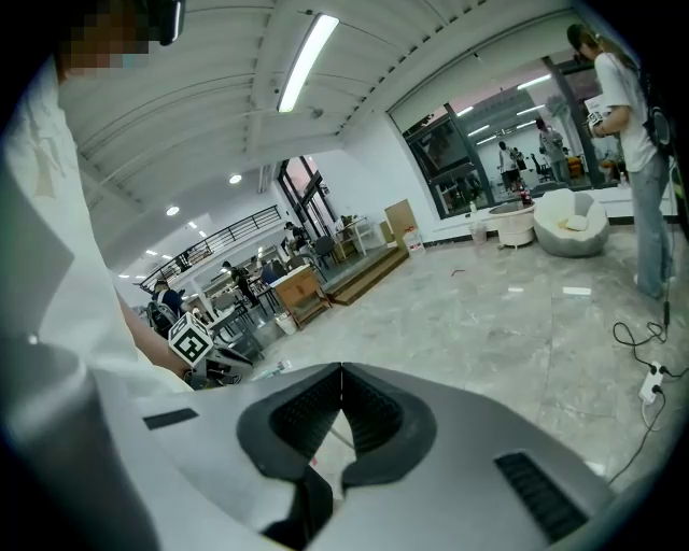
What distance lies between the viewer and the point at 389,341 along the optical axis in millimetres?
1242

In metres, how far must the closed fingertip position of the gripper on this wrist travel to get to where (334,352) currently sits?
1.467

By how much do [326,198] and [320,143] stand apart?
2.082 m

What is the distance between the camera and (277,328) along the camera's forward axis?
2353mm

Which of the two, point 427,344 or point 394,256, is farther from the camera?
point 394,256

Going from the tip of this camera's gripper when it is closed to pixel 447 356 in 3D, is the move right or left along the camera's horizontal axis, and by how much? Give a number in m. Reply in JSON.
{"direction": "right", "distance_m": 0.635}

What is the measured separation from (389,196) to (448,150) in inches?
51.32

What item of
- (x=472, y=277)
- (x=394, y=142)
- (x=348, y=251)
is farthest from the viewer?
(x=348, y=251)

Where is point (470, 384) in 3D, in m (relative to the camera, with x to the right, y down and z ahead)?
(0.643, 0.512, 0.622)

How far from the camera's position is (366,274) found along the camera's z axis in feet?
8.907

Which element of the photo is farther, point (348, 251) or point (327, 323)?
point (348, 251)

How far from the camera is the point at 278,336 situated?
2362 mm

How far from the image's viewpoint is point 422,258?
7.958 feet

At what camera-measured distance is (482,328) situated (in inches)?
33.76

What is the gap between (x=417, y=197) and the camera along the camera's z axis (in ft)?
8.016

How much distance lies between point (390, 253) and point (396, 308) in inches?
66.75

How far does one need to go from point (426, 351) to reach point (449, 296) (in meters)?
0.635

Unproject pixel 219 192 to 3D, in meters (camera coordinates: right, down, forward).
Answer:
(-4.400, -3.238, 4.476)

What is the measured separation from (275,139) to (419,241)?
291.5 cm

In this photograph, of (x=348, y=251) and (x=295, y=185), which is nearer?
(x=348, y=251)

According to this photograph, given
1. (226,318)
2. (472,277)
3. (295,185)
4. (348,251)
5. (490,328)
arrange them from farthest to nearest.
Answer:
(295,185)
(348,251)
(226,318)
(472,277)
(490,328)

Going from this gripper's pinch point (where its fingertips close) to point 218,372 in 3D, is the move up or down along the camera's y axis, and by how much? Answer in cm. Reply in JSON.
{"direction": "down", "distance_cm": 14.3}

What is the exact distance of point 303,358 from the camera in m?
1.576

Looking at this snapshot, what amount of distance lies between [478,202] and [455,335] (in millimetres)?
2304

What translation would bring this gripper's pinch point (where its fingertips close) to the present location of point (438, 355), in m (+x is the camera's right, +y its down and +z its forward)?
(0.601, 0.398, 0.786)

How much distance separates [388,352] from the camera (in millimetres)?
1142

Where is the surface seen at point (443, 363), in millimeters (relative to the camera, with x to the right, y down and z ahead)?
(589, 472, 827)
